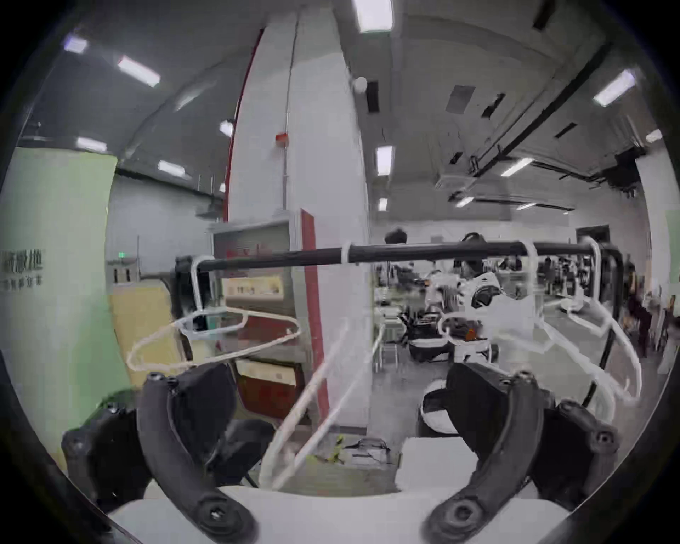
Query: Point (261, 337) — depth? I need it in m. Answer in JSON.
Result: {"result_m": 1.12}
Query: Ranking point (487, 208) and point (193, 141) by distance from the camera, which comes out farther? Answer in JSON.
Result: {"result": "point (487, 208)"}
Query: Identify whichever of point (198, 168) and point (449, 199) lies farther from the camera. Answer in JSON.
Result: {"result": "point (449, 199)"}
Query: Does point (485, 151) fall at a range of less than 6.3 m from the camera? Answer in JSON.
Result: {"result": true}
